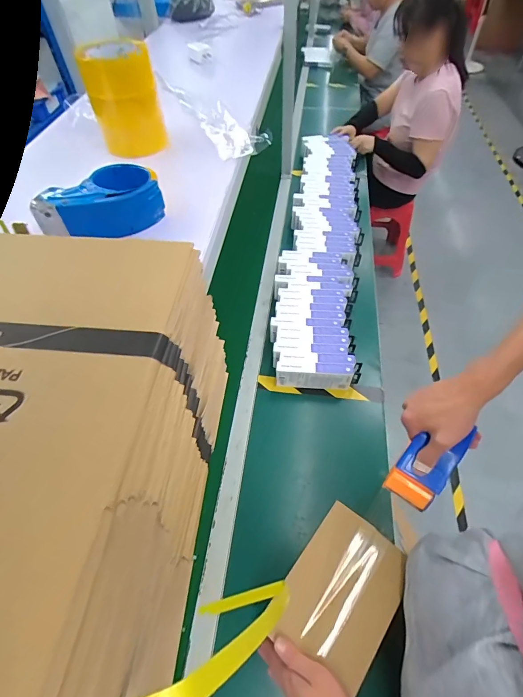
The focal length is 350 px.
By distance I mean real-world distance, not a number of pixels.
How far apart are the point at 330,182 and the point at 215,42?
576 millimetres

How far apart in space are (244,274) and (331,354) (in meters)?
0.91

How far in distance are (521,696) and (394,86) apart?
192.5 cm

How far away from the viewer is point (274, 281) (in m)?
1.01

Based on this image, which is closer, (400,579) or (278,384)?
(400,579)

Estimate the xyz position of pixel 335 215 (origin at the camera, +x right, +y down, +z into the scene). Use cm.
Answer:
(24.7, -44.1, 116.5)

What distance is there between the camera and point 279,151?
1.42m

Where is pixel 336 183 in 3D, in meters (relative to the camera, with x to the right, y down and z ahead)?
(0.276, -0.606, 1.289)

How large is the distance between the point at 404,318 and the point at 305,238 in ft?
4.18

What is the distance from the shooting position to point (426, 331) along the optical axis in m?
1.95

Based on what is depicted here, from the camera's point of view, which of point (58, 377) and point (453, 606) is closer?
point (58, 377)

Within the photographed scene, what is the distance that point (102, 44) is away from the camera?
1.867 ft

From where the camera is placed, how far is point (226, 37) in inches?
44.55

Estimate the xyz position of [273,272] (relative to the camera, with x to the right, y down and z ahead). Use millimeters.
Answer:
(36, -227, 1045)

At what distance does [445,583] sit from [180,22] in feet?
5.34

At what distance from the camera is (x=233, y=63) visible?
1.14 meters

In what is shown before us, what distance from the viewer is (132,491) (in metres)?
0.14

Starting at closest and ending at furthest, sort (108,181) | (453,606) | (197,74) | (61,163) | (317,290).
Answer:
(453,606), (108,181), (61,163), (317,290), (197,74)

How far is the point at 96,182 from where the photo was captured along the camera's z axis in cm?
46.1

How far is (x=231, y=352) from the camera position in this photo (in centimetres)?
161.2

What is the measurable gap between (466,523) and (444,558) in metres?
1.23

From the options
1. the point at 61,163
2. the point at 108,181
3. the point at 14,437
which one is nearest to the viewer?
the point at 14,437

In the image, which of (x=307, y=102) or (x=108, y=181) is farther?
(x=307, y=102)
